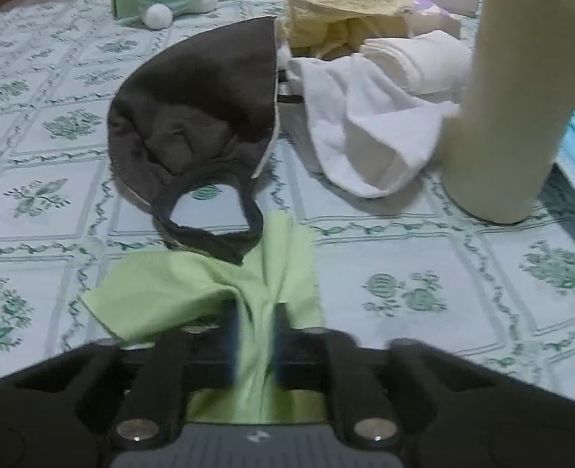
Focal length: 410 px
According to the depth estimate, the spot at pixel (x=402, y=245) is 0.20m from the camera.
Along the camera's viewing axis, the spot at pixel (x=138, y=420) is 0.06m out.
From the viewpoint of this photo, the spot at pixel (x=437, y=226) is 0.21m away.
